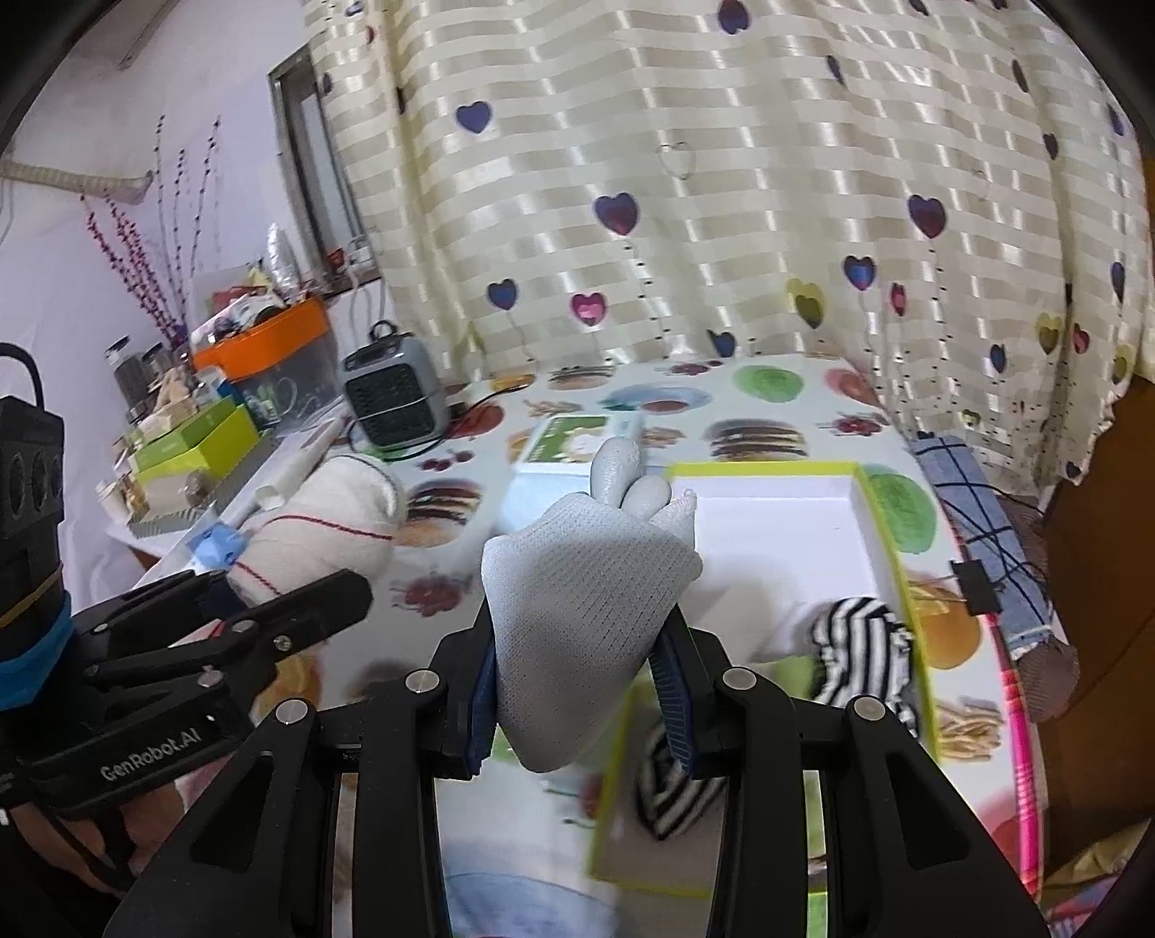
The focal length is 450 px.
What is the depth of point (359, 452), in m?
0.549
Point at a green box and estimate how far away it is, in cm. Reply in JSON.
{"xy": [222, 408], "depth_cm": 58.2}
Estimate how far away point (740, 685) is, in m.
0.074
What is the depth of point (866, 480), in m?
0.273
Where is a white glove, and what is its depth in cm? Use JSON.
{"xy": [583, 587], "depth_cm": 10.1}
